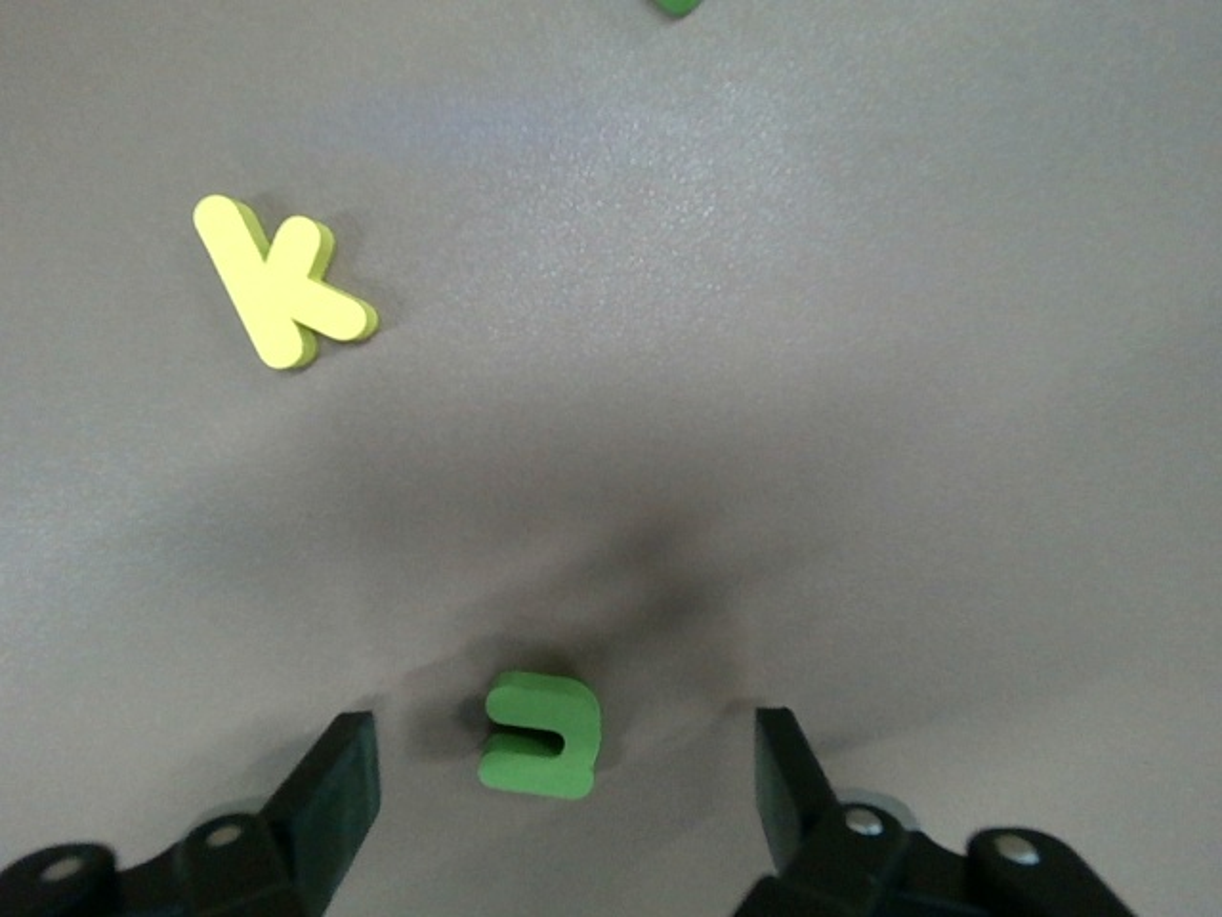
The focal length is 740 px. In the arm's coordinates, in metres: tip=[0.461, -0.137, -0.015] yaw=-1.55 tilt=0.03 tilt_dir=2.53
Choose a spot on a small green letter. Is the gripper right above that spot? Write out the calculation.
Small green letter: pixel (541, 734)
Going straight down, the gripper lands at: (566, 730)
Error right in the image ≈ -0.005 m
Error up in the image ≈ 0.002 m
Image right, in the arm's axes = (cos(yaw), sin(yaw)) = (cos(-1.55), sin(-1.55)) = (0.021, -1.000)
Image up, in the arm's axes = (-sin(yaw), cos(yaw)) = (1.000, 0.021)
Move = error right × image right + error up × image up = -0.005 × (0.021, -1.000) + 0.002 × (1.000, 0.021) = (0.002, 0.005) m
Target = tip + move = (0.461, -0.137) + (0.002, 0.005) = (0.463, -0.132) m
Distance to move = √(0.002² + 0.005²) = 0.005 m
Lined up (within 0.02 m)? 0.005 < 0.02, so yes
